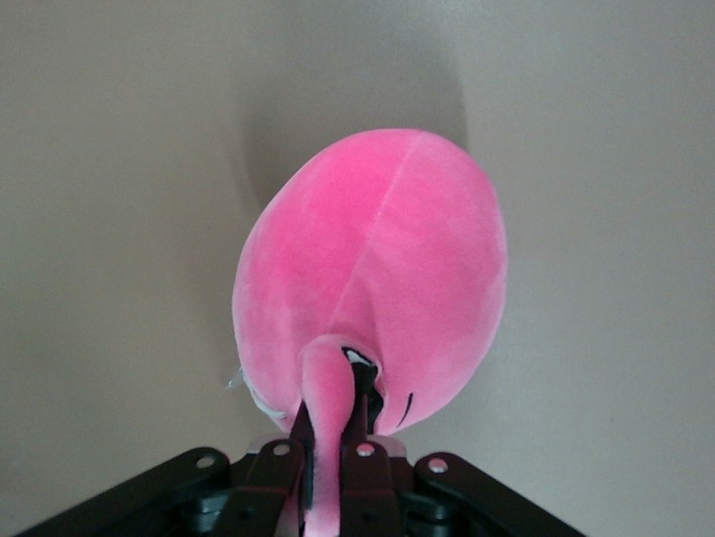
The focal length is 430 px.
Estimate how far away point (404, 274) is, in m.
0.18
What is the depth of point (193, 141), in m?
0.32
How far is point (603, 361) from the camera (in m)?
0.35
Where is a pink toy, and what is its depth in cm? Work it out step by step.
Location: (375, 254)
Edges: (266, 412), (476, 165)
Span in the image = √((476 - 266)² + (412 - 165)²) = 324 px
Physical span ≈ 14.2 cm
Depth = focal length × physical span / span in the image = 430 × 14.2 / 324 = 18.8 cm
